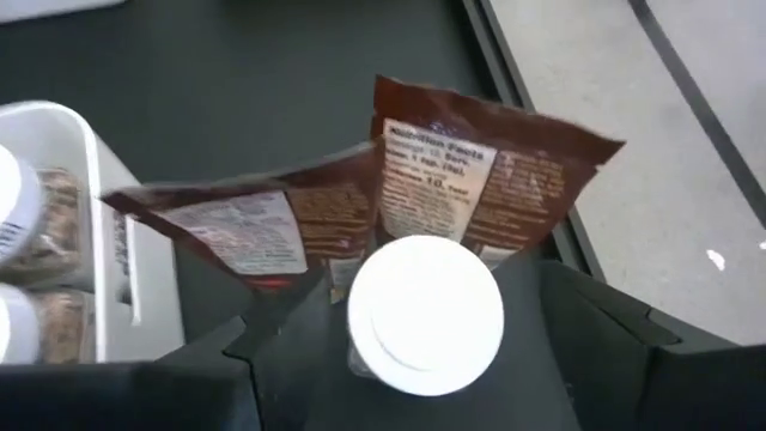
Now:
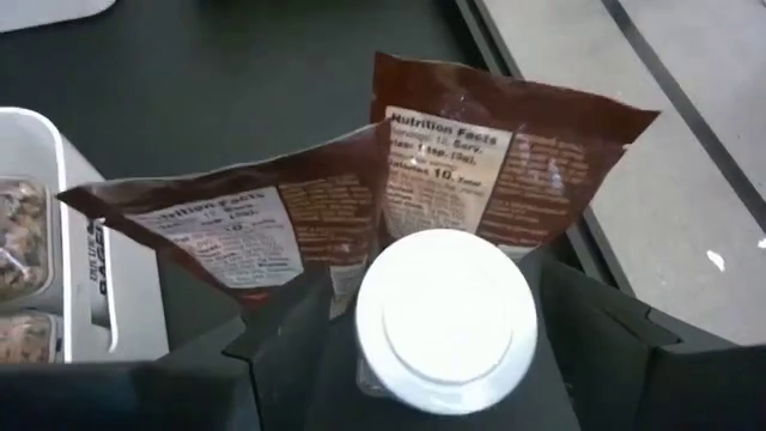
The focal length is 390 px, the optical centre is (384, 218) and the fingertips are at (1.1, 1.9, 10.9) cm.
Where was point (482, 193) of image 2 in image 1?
[470, 200]
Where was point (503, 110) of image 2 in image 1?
[489, 131]
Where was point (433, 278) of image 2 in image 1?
[417, 282]
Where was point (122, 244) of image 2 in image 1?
[144, 232]
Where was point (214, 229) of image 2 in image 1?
[228, 224]
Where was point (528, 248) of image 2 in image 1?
[511, 250]
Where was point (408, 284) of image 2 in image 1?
[395, 287]
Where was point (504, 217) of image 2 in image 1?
[489, 222]
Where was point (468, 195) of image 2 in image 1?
[457, 202]
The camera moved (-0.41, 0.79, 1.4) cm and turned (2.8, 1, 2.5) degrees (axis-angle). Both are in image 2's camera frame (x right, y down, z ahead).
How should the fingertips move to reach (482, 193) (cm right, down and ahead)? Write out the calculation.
In image 1: (470, 200)
Lens distortion: small
Corrected for the turn = (470, 200) rotated by (-2.8, -1, -2.5) degrees = (462, 216)
Disparity in y = 216 - 193 = 23 px
Pixels from centre = 216 - 218 = -2 px
Depth = (focal length * move down - pixels from centre * move ahead) / disparity = (390 * 0.79 - (-2) * 1.4) / 23 = (308.1 - (-2.8)) / 23 = 310.9 / 23 = 13.5 cm
Right of the camera = (x - centre x) * depth / focal length = (482 - 384) * 13.5 / 390 = 3.4 cm
Down from the camera = (y - centre y) * depth / focal length = (193 - 218) * 13.5 / 390 = -0.9 cm
From the fingertips = (right, down, depth) - fingertips = (3.4, -0.9, 13.5) - (1.1, 1.9, 10.9) = (2.3, -2.8, 2.6) cm
Would closing now pinch that exact spot? no
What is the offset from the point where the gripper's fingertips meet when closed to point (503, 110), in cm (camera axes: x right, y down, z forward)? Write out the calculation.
In image 1: (489, 131)
Lens distortion: small
Corrected for the turn = (489, 131) rotated by (-2.8, -1, -2.5) degrees = (477, 147)
Disparity in y = 147 - 110 = 37 px
Pixels from centre = 147 - 218 = -71 px
Depth = (focal length * move down - pixels from centre * move ahead) / disparity = (390 * 0.79 - (-71) * 1.4) / 37 = (308.1 - (-99.4)) / 37 = 407.5 / 37 = 11.0 cm
Right of the camera = (x - centre x) * depth / focal length = (503 - 384) * 11.0 / 390 = 3.4 cm
Down from the camera = (y - centre y) * depth / focal length = (110 - 218) * 11.0 / 390 = -3.0 cm
From the fingertips = (right, down, depth) - fingertips = (3.4, -3.0, 11.0) - (1.1, 1.9, 10.9) = (2.3, -4.9, 0.1) cm
Would closing now pinch that exact spot? no
